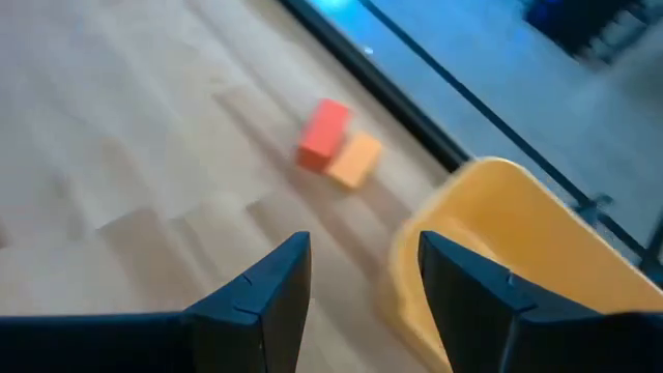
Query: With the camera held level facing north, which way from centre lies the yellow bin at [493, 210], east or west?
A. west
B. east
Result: B
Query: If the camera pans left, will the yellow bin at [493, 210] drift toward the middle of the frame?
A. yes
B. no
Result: B
